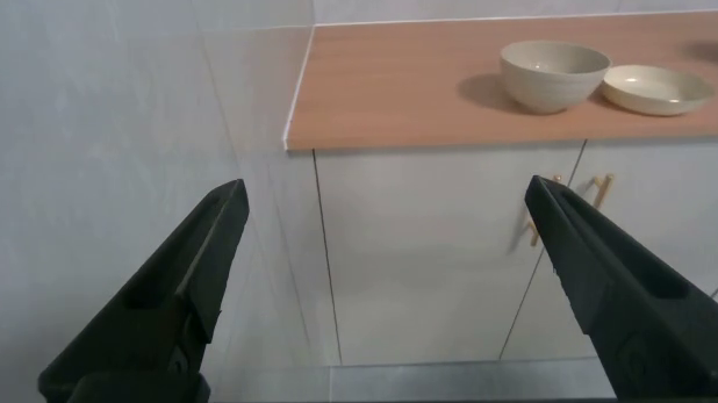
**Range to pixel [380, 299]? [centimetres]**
about 76.7cm

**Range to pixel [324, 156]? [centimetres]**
about 52.7cm

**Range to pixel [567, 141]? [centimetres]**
about 52.9cm

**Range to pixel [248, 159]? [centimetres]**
about 35.6cm

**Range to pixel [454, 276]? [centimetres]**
about 72.8cm

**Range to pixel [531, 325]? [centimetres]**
about 85.7cm

